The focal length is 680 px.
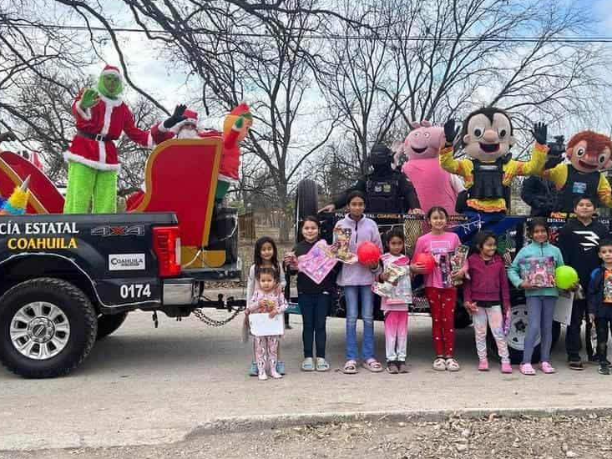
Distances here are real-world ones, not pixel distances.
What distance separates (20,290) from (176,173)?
67.3 inches

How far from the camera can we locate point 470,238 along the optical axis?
657cm

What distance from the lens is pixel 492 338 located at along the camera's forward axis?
6407mm

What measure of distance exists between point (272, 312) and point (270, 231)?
17353mm

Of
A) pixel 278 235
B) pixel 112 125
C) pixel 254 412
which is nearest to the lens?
pixel 254 412

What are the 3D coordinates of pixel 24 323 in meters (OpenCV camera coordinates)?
(-2.41, 0.80, 5.81)

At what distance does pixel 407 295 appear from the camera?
19.9ft

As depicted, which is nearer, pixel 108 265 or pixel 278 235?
pixel 108 265

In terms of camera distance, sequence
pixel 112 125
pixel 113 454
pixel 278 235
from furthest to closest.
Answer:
pixel 278 235 → pixel 112 125 → pixel 113 454

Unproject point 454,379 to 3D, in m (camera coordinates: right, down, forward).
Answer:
(1.27, 1.28, 5.77)

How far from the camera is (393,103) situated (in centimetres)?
2389

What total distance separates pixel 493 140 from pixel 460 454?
4.01 m

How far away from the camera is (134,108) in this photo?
2329cm

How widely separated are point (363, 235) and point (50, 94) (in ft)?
41.2

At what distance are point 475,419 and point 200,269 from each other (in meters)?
3.00

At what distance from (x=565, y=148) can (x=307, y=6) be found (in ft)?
25.6

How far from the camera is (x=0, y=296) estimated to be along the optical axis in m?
5.97

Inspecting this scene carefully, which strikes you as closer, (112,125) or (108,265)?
(108,265)

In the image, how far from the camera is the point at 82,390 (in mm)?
5483

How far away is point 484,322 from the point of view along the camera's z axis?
6160 mm

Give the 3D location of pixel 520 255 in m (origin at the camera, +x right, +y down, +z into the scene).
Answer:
(1.93, 0.24, 6.09)

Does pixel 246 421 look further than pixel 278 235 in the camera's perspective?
No

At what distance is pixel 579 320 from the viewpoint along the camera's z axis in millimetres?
6294
